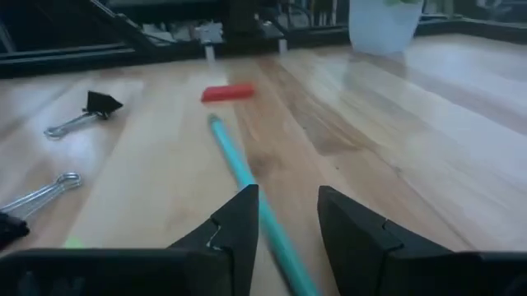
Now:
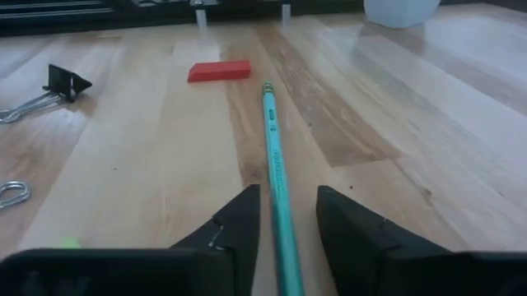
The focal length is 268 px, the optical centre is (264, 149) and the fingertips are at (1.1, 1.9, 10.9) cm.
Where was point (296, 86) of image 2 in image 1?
[292, 102]
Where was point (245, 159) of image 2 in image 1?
[253, 157]
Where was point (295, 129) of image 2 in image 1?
[292, 132]
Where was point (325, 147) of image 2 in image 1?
[316, 143]
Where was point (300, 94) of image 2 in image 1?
[296, 107]
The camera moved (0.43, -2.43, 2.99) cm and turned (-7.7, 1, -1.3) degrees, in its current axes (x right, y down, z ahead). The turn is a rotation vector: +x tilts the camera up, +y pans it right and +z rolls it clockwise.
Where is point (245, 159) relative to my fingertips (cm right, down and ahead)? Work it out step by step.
In image 1: (253, 157)
Lens distortion: small
Corrected for the turn = (253, 157) rotated by (7.7, -1, 1.3) degrees = (248, 121)
Disparity in y = 121 - 159 = -38 px
Pixels from centre = 121 - 149 = -28 px
Depth = (focal length * move down - pixels from centre * move ahead) / disparity = (268 * (-2.43) - (-28) * 2.99) / (-38) = (-651.24 - (-83.72)) / (-38) = -567.52 / (-38) = 14.9 cm
Right of the camera = (x - centre x) * depth / focal length = (245 - 264) * 14.9 / 268 = -1.1 cm
Down from the camera = (y - centre y) * depth / focal length = (159 - 149) * 14.9 / 268 = 0.6 cm
From the fingertips = (right, down, depth) - fingertips = (-1.1, 0.6, 14.9) - (1.1, 1.9, 10.9) = (-2.2, -1.3, 4.0) cm
If I closed now, would that point be between the fingertips? no
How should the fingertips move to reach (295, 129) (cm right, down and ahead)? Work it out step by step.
In image 1: (292, 132)
Lens distortion: small
Corrected for the turn = (292, 132) rotated by (7.7, -1, 1.3) degrees = (289, 96)
Disparity in y = 96 - 129 = -33 px
Pixels from centre = 96 - 149 = -53 px
Depth = (focal length * move down - pixels from centre * move ahead) / disparity = (268 * (-2.43) - (-53) * 2.99) / (-33) = (-651.24 - (-158.47)) / (-33) = -492.77 / (-33) = 14.9 cm
Right of the camera = (x - centre x) * depth / focal length = (295 - 264) * 14.9 / 268 = 1.7 cm
Down from the camera = (y - centre y) * depth / focal length = (129 - 149) * 14.9 / 268 = -1.1 cm
From the fingertips = (right, down, depth) - fingertips = (1.7, -1.1, 14.9) - (1.1, 1.9, 10.9) = (0.6, -3.0, 4.0) cm
If I closed now, would that point be between the fingertips? no
